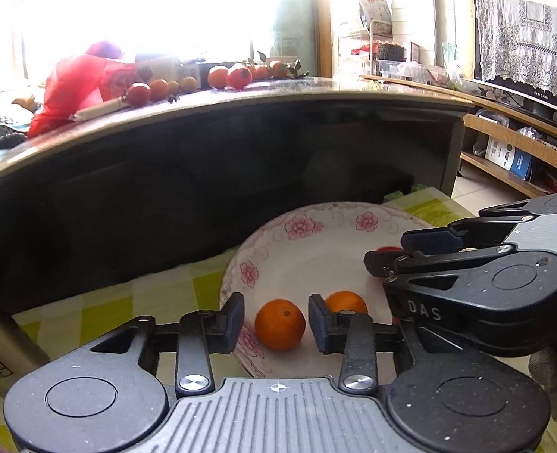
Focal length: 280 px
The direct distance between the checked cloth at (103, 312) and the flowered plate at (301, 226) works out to 19 centimeters.
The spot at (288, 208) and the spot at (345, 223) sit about 6 centimeters from each other.
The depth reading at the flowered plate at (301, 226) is 24 centimeters.
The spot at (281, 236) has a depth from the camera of 23 centimeters.
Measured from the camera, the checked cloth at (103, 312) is 20 centimeters away.
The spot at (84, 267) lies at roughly 21 centimeters from the camera.
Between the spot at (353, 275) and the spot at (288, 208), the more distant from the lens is the spot at (288, 208).
